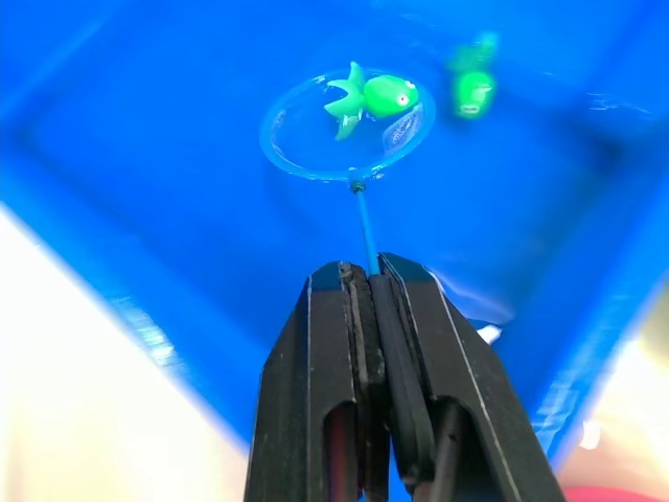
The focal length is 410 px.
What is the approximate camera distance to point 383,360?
63mm

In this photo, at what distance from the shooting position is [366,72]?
0.183m

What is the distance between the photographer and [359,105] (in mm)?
173

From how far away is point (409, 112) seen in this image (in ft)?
0.567

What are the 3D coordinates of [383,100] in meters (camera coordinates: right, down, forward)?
(0.020, -0.060, 0.168)

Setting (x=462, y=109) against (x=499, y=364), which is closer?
(x=499, y=364)

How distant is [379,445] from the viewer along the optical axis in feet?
0.200

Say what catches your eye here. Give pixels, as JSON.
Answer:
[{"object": "net", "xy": [348, 126]}]

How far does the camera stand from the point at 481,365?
0.197ft

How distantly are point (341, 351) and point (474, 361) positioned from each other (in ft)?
0.065

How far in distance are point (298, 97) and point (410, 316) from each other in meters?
0.149

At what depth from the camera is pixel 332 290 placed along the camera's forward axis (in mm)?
74

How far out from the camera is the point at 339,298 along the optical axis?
0.235 feet

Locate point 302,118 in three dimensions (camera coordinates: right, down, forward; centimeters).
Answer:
(-1.4, -5.7, 18.4)

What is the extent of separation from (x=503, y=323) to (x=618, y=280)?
0.049 meters
